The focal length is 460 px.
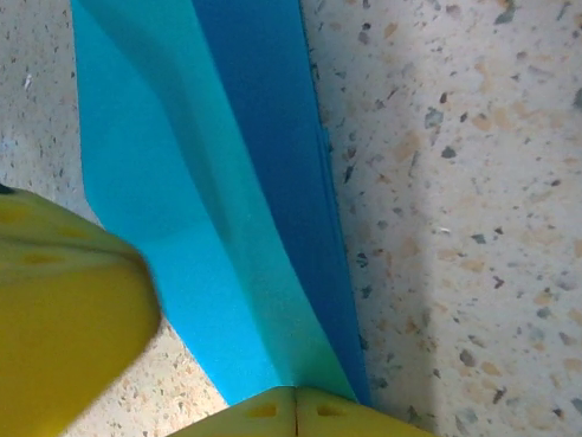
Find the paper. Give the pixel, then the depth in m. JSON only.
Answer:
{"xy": [196, 187], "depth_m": 0.110}

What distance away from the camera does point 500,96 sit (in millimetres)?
69

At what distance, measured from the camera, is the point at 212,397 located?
0.12 m

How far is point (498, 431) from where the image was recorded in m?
0.07

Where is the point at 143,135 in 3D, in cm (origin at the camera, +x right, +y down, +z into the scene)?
(-4.0, -2.2, 12.5)

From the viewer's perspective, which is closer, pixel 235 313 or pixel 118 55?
pixel 235 313

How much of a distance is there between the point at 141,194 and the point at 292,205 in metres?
0.06

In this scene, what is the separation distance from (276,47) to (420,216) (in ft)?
0.14

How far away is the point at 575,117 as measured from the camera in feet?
0.20

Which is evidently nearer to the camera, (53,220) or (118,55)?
(53,220)

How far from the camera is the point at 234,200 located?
9.6 cm

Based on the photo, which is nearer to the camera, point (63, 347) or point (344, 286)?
point (63, 347)

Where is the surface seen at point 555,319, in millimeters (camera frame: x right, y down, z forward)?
(37, 14, 64)

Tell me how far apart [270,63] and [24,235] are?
5.3 centimetres

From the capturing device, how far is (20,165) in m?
0.20

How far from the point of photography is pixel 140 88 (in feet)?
0.41

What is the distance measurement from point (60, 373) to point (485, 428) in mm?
63

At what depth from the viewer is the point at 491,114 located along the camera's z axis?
7.0 centimetres
